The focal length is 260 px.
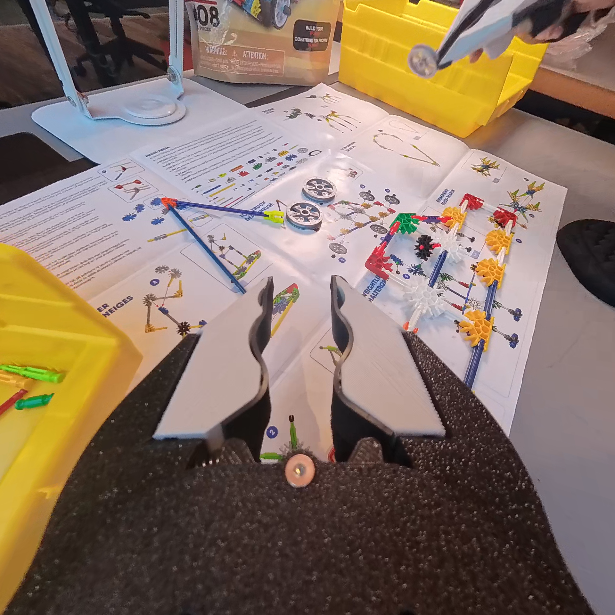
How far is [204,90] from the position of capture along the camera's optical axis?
39.7 centimetres

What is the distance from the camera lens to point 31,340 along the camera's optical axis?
12.9cm

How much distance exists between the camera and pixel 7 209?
0.225m

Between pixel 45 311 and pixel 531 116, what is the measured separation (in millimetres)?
778

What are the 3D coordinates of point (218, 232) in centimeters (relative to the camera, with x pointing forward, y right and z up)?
(24.1, -8.3, 7.0)

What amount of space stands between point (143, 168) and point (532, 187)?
49.7 cm

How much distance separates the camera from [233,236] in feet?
0.788

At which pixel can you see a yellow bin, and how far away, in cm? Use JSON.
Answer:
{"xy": [429, 86], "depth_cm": 40.3}

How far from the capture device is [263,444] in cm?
15.3

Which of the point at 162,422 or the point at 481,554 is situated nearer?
the point at 481,554

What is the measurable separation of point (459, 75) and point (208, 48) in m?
0.379

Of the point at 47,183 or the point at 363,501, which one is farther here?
the point at 47,183

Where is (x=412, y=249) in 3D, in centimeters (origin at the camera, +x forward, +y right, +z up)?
(26.2, 10.6, 5.9)

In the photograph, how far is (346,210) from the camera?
0.284 m

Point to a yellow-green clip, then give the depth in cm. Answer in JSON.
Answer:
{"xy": [274, 217], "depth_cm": 25.6}

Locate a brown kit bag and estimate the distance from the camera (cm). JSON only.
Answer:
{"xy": [263, 39], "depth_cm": 39.5}

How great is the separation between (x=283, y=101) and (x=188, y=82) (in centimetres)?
15.2

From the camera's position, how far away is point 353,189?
30.7 cm

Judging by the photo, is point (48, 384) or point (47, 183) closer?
point (48, 384)

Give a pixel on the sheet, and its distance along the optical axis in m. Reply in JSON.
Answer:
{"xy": [299, 156], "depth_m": 0.332}

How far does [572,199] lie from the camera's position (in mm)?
353
